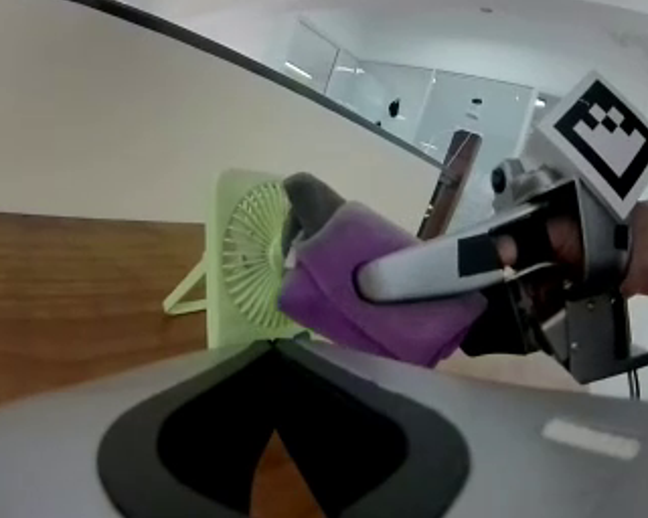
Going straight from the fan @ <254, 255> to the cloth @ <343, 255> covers 0.076 metres.
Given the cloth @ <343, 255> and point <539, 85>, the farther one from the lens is point <539, 85>.
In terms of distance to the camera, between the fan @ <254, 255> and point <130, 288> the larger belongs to point <130, 288>.
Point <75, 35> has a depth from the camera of 0.201 metres.
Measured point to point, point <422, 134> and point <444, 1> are 1.988 metres apart.
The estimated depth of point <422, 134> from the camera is 3.606 metres.
